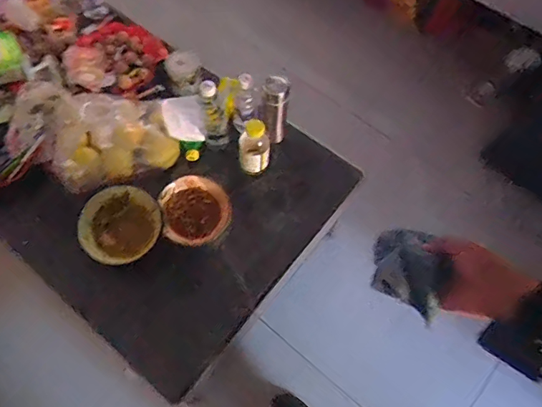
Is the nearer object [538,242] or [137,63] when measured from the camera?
[137,63]

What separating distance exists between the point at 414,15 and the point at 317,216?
1089 mm

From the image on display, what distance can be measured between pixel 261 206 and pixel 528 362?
676 millimetres

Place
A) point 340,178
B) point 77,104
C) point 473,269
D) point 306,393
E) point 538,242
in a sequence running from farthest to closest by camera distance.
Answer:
1. point 538,242
2. point 306,393
3. point 340,178
4. point 77,104
5. point 473,269

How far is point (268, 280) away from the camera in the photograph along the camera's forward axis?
1.096 metres

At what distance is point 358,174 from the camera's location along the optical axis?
1117mm

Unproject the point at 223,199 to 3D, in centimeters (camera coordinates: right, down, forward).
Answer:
(-11.6, -0.9, 108.1)

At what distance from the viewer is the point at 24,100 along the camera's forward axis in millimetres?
1013

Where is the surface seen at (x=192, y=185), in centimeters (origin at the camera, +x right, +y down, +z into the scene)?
(-18.8, -4.1, 106.3)

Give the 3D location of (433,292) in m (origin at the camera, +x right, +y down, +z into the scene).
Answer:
(0.210, 0.117, 0.629)

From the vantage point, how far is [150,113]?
1.081 m

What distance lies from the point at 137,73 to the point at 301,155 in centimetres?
46.4

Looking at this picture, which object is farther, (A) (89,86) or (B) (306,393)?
(B) (306,393)

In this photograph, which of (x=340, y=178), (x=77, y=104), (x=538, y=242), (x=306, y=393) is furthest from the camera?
(x=538, y=242)

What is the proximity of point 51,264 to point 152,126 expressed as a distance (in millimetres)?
432

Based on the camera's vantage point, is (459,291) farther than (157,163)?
No

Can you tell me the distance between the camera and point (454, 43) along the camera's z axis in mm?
1777

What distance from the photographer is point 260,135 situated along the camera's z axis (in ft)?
3.295

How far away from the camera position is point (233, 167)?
3.597ft

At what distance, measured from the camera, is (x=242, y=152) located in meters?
1.047

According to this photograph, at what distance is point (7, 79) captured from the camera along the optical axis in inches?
41.05

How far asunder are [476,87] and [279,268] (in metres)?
1.231

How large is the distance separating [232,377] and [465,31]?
1.410 meters
